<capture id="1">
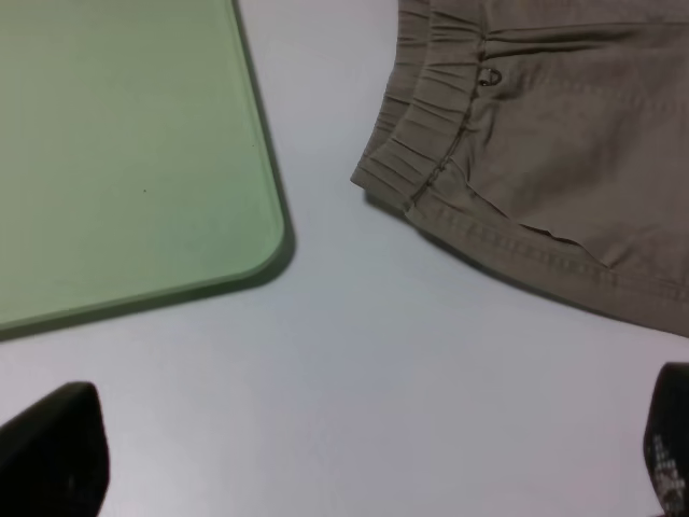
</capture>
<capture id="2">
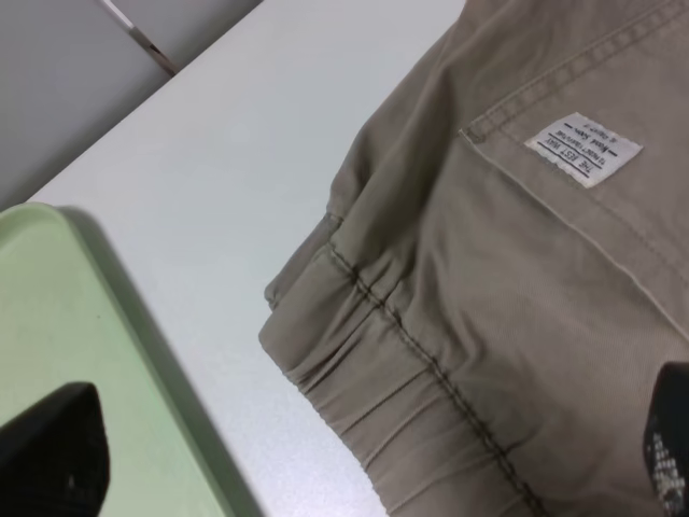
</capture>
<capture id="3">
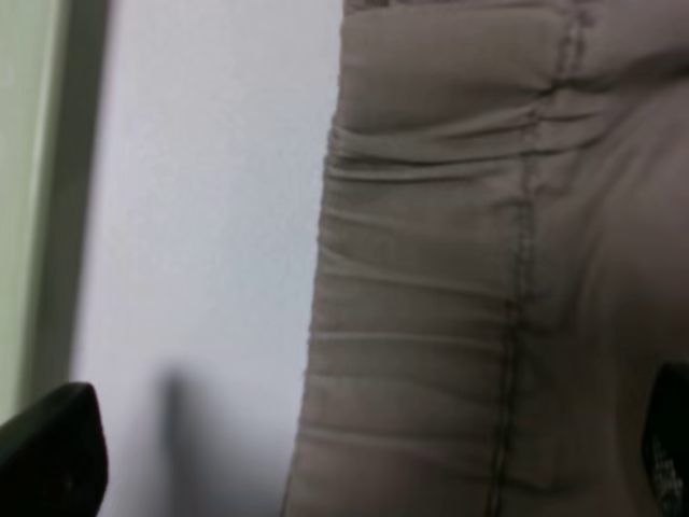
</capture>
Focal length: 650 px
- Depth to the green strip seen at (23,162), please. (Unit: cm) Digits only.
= 13.7
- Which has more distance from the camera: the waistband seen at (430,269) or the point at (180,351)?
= point at (180,351)
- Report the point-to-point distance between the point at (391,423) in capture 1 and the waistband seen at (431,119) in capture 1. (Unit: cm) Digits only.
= 20.1
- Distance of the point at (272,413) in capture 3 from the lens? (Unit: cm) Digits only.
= 15.0
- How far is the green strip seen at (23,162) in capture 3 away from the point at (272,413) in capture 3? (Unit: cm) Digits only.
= 7.6
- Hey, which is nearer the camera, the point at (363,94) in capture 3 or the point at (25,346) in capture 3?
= point at (363,94) in capture 3
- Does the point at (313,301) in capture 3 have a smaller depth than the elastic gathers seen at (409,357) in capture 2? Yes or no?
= yes
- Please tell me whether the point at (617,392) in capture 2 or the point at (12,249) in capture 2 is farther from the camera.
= point at (12,249) in capture 2
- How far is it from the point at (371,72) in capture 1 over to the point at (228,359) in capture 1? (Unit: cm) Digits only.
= 25.0
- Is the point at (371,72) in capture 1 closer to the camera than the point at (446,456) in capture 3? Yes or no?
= no
